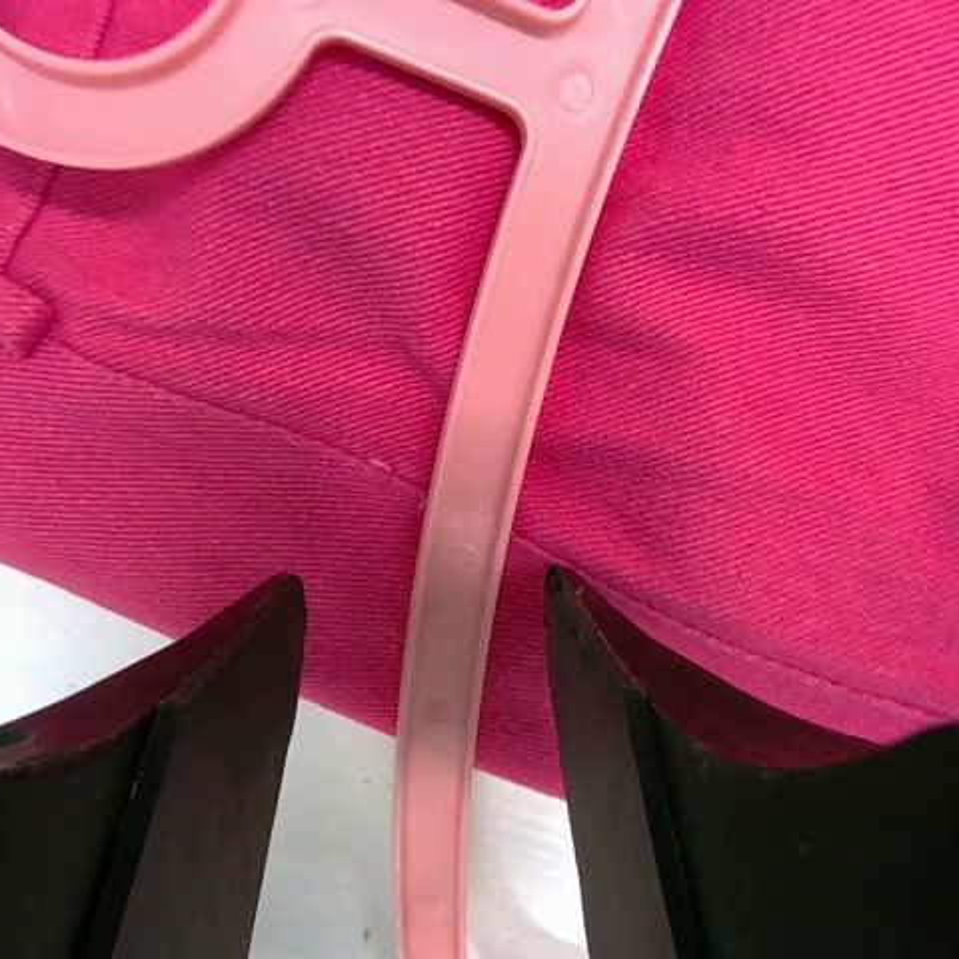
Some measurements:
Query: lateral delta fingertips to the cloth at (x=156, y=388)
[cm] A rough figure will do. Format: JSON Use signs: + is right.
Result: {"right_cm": -5}
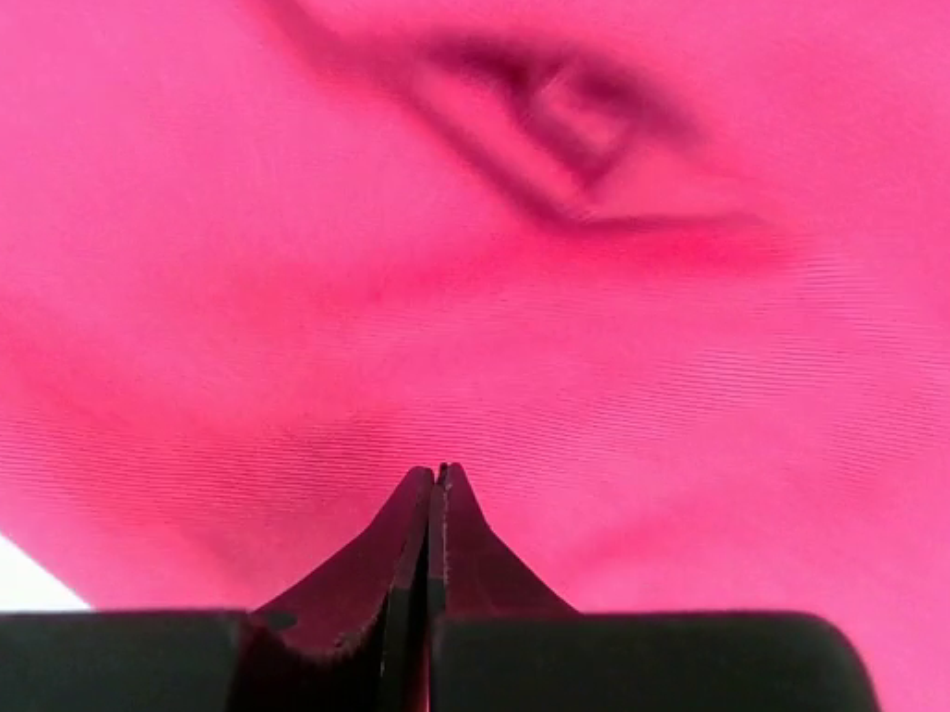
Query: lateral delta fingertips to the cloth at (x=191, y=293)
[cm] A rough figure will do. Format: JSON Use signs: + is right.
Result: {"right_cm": -7}
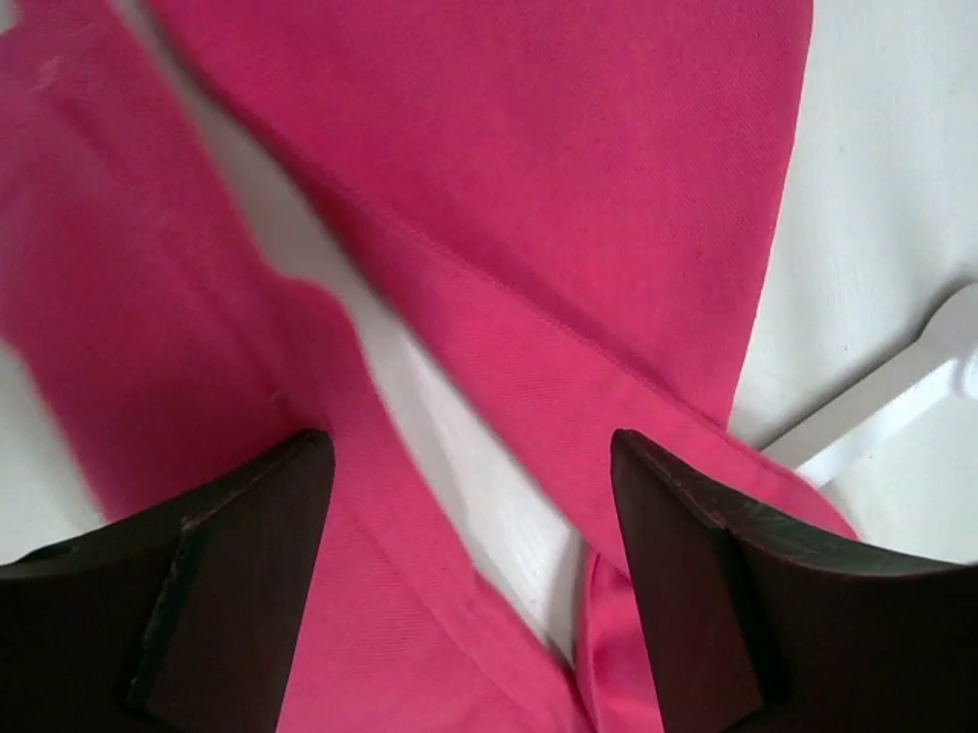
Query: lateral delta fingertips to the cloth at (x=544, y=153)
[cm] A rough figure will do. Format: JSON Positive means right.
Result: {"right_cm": 2}
